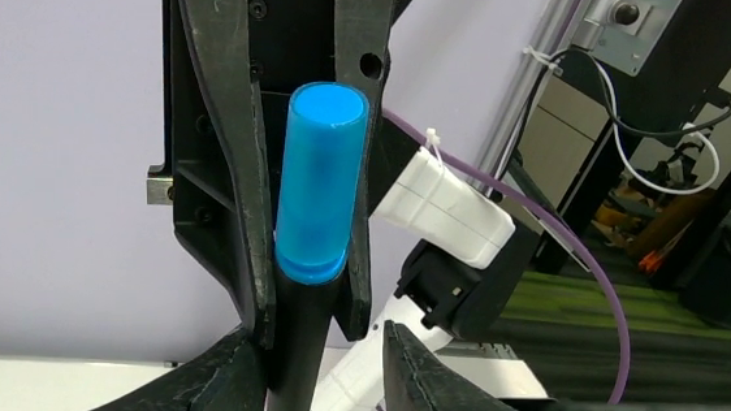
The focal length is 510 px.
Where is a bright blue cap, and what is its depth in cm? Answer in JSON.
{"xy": [328, 112], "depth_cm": 9.3}
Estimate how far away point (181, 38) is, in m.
0.154
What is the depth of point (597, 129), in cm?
301.8
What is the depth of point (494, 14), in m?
0.600
